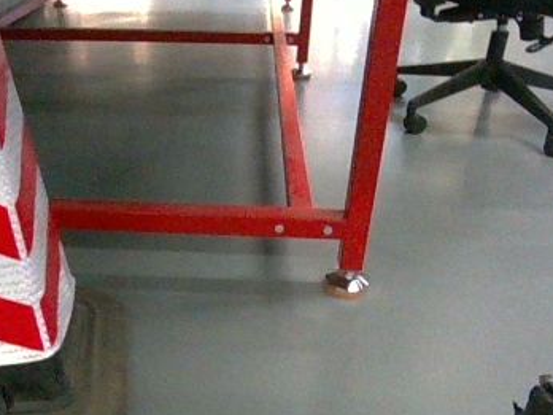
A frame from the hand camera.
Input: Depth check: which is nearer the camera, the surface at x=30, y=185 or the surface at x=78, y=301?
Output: The surface at x=30, y=185
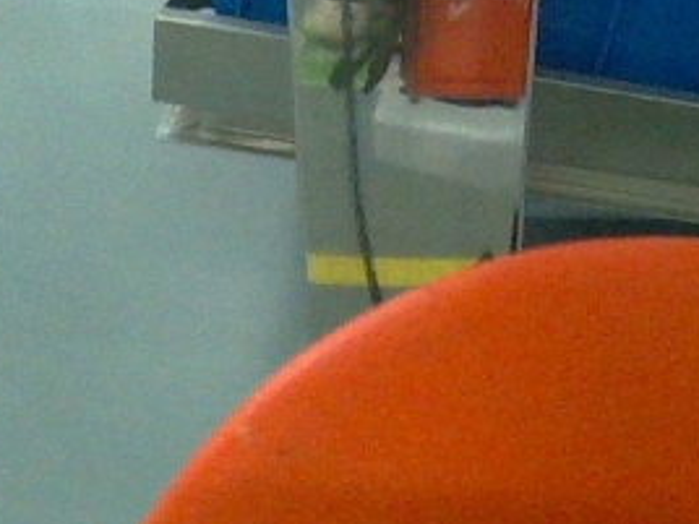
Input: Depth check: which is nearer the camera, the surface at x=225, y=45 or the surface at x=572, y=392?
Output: The surface at x=572, y=392
